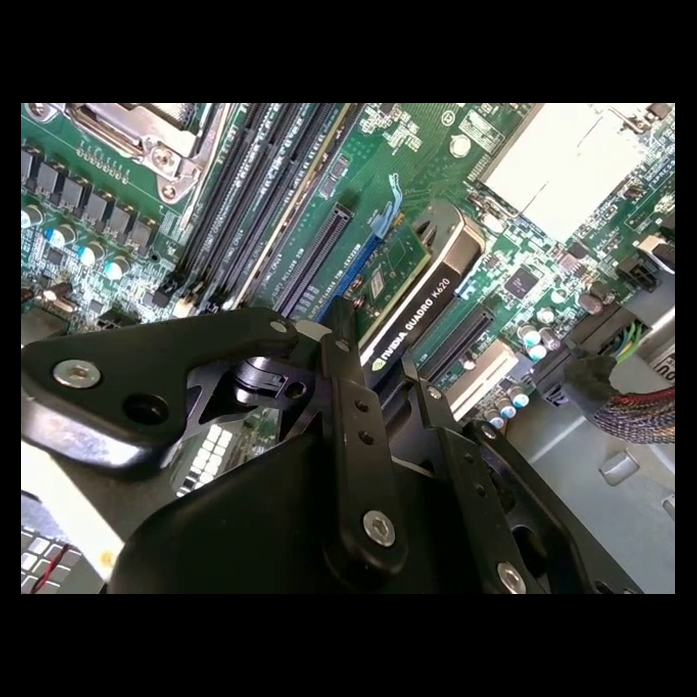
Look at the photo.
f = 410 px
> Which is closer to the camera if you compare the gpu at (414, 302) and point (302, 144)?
the gpu at (414, 302)
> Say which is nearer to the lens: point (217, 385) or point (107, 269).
point (217, 385)
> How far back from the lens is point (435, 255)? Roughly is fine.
113 mm
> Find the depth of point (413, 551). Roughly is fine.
69 mm
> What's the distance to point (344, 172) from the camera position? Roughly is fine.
168 mm
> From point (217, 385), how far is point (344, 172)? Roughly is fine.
110 mm
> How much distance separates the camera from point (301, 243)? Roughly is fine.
182 mm
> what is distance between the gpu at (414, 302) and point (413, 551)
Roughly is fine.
70 mm
